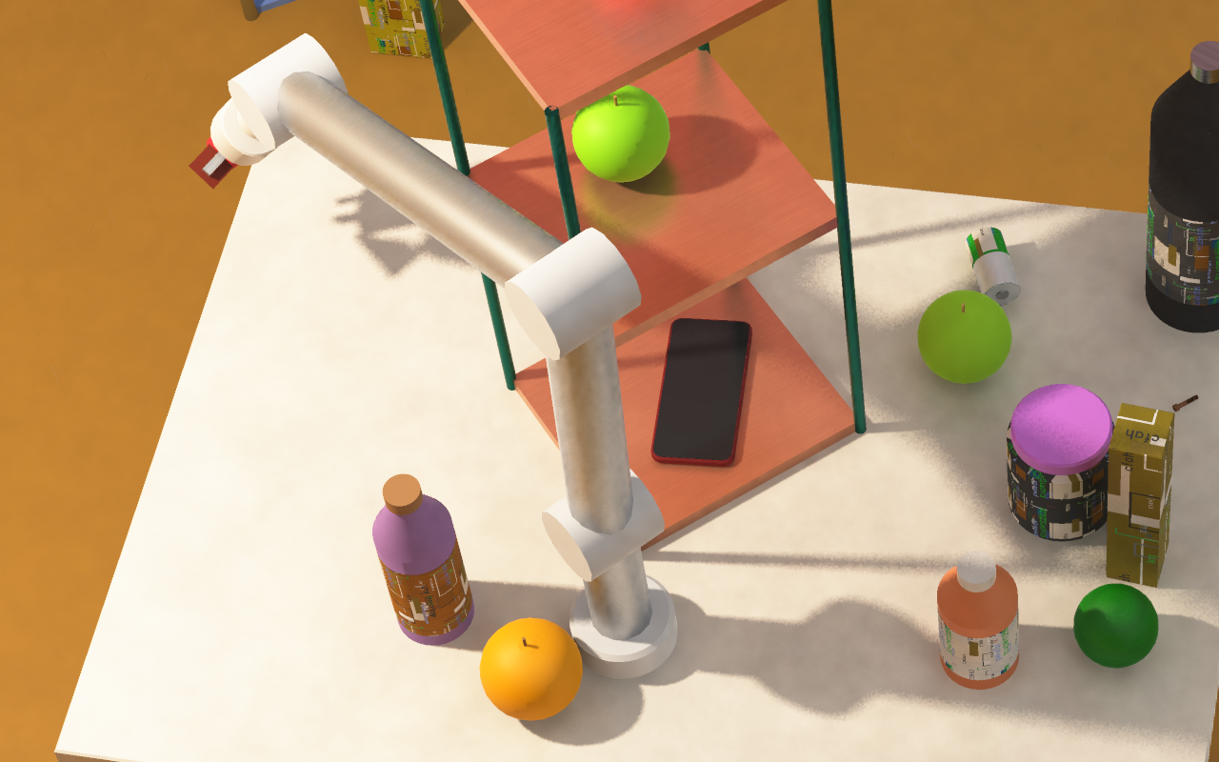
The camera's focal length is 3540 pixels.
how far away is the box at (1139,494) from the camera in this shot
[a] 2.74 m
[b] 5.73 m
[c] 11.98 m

[a]

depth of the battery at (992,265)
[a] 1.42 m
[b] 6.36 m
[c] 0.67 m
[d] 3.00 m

[d]

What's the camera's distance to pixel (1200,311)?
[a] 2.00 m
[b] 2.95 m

[b]

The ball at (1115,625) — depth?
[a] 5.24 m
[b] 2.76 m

[b]

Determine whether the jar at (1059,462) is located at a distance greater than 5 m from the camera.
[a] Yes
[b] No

[b]

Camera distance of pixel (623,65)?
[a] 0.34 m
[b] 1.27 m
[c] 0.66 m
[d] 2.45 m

[d]

